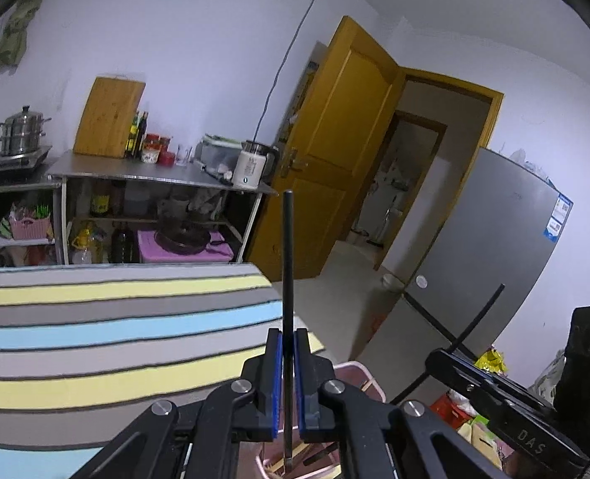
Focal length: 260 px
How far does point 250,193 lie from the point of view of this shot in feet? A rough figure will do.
5 ft
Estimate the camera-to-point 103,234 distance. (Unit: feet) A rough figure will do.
4 ft
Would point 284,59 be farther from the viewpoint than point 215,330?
yes
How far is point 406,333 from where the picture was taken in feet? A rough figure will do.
3 ft
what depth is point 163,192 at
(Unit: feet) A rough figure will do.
5 ft
